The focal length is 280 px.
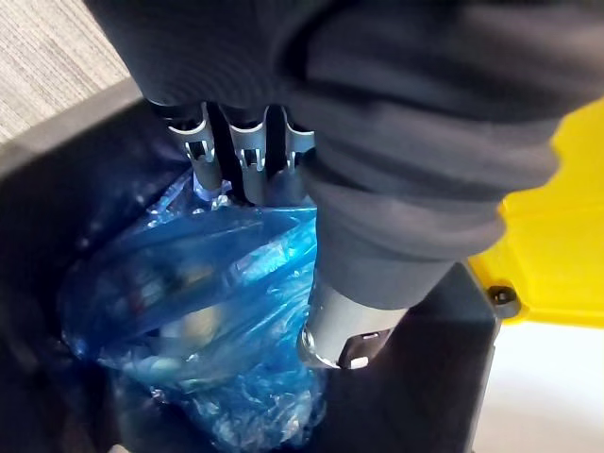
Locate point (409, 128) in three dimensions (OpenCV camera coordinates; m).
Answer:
(0.017, -0.018, 0.048)

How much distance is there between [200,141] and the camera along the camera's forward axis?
4.55 inches

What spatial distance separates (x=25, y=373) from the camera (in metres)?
0.14

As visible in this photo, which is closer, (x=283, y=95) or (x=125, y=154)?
(x=283, y=95)

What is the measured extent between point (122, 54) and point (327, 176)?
0.06 m

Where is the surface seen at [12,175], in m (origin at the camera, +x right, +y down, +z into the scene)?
(-0.109, -0.022, 0.104)

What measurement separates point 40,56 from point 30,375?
42.4 cm

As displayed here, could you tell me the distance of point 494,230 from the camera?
0.06 meters

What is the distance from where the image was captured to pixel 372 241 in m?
0.06

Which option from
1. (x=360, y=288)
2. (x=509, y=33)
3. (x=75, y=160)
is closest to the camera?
(x=509, y=33)

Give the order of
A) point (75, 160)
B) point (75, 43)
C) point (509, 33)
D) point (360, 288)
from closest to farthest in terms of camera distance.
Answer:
point (509, 33)
point (360, 288)
point (75, 160)
point (75, 43)

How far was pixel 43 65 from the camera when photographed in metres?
0.36

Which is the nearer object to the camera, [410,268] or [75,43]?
[410,268]

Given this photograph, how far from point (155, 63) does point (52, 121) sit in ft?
0.27

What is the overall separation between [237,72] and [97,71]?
47.5 centimetres

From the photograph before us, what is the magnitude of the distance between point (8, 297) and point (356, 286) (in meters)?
0.18

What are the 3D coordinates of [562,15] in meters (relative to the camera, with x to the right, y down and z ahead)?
(0.034, -0.030, 0.038)

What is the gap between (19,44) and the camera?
349 mm

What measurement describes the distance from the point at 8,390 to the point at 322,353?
0.15 m

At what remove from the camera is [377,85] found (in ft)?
0.16

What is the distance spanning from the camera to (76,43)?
1.264 ft

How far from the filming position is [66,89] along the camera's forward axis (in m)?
0.37
